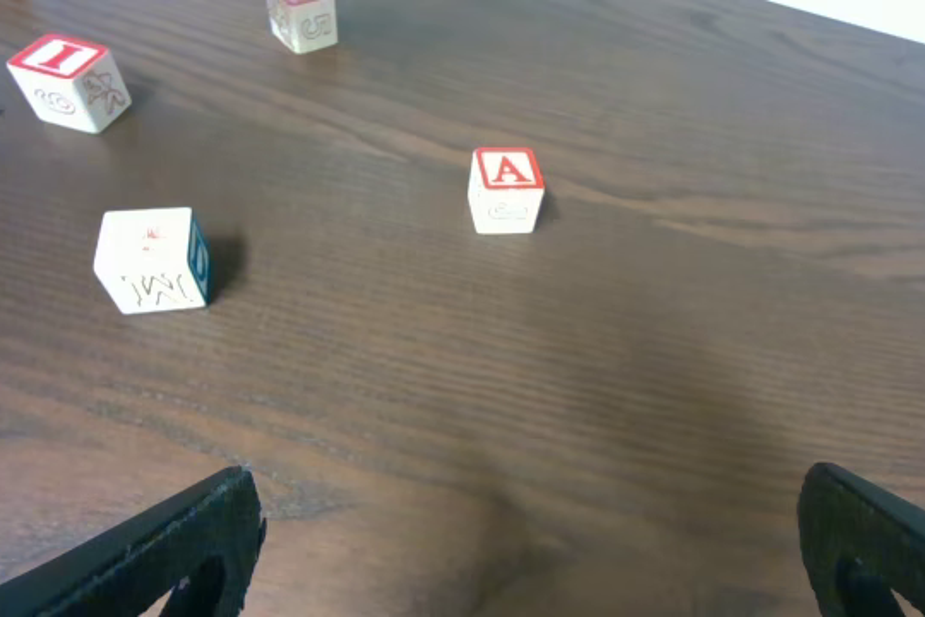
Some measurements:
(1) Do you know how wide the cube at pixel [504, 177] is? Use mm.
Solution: 37 mm
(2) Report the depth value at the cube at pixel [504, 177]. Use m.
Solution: 0.259 m
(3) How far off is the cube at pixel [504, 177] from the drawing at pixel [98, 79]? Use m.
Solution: 0.199 m
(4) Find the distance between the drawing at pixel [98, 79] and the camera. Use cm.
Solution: 26.1 cm
